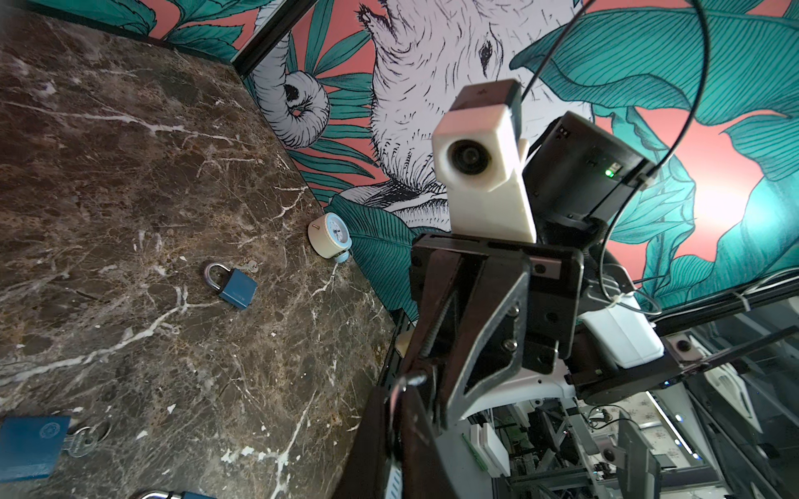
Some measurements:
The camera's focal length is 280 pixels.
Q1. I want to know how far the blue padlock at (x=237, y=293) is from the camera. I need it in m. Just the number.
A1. 0.391

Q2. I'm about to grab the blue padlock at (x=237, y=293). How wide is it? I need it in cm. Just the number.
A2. 4.1

